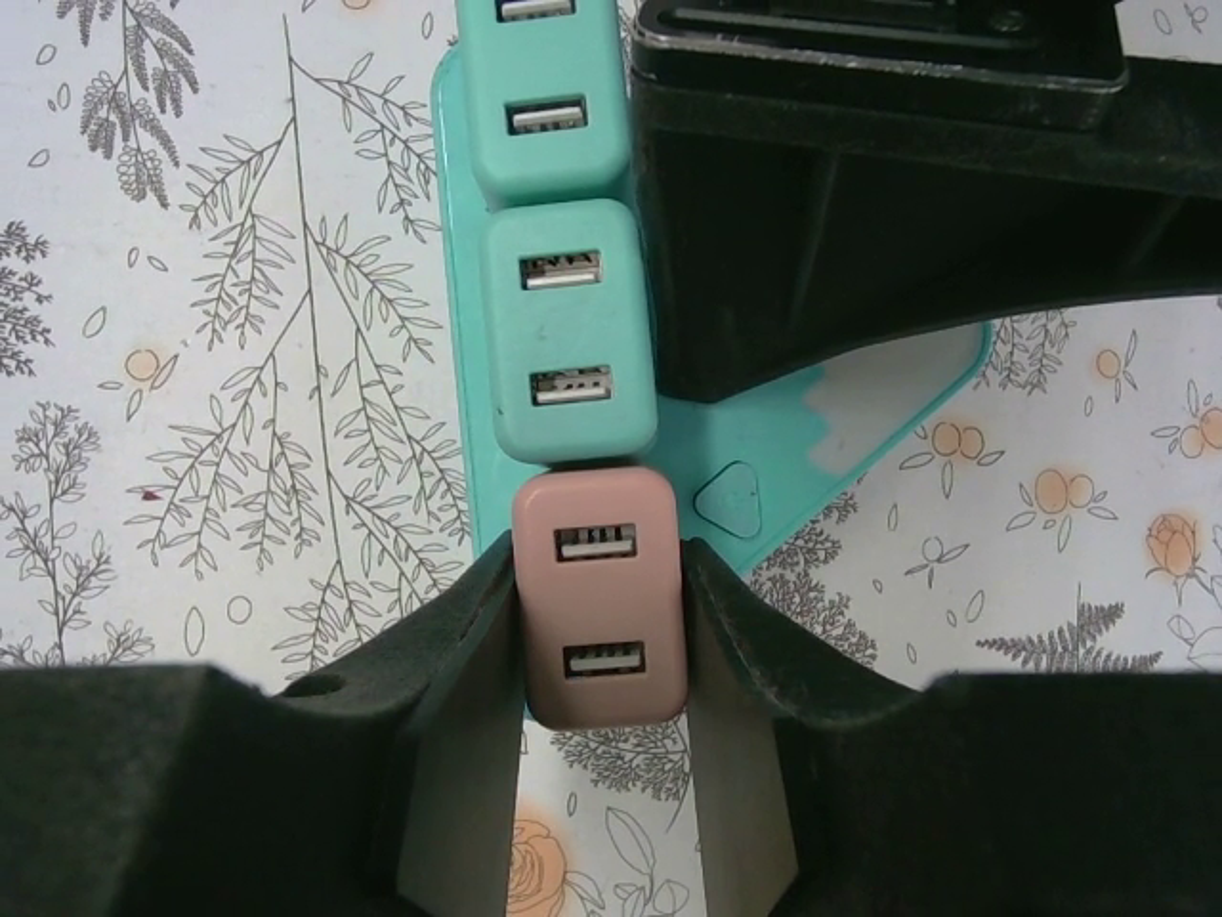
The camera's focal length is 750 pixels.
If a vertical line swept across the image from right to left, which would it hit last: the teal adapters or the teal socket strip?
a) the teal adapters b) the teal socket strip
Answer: a) the teal adapters
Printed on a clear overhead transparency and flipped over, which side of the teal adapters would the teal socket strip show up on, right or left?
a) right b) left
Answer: b) left
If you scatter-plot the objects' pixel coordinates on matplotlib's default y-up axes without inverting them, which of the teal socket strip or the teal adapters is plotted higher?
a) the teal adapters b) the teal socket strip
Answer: b) the teal socket strip
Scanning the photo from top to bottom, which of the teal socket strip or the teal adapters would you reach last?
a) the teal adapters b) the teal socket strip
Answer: b) the teal socket strip
